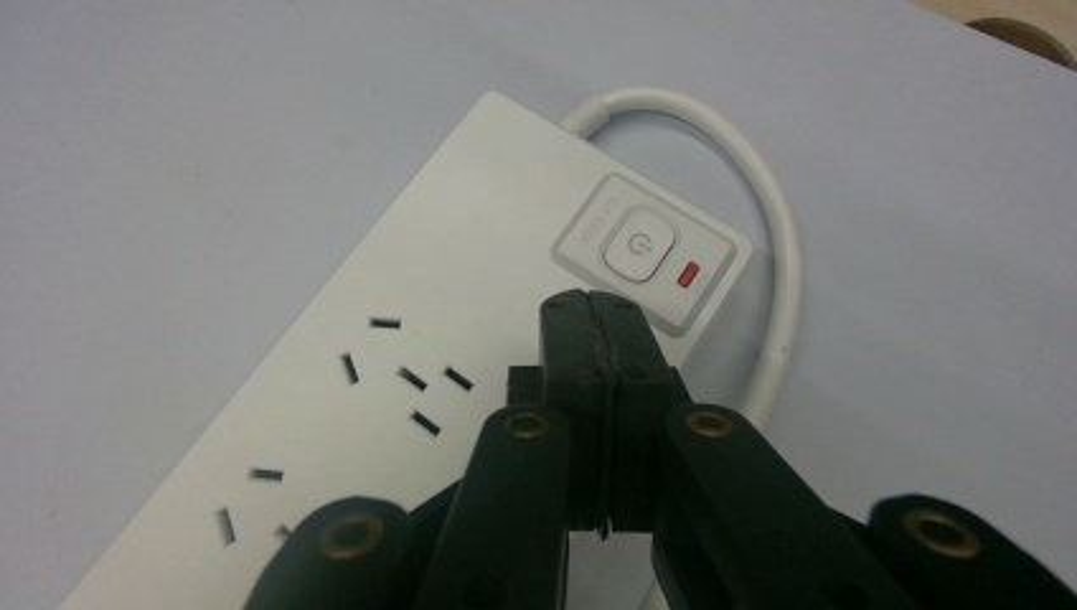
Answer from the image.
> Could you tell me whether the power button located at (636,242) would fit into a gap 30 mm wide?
Yep.
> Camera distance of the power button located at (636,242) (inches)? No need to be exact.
It's roughly 5 in from the lens.
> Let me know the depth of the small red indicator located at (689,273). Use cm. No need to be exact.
13 cm or so.
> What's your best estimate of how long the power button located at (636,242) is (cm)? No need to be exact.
My estimate is 2 cm.
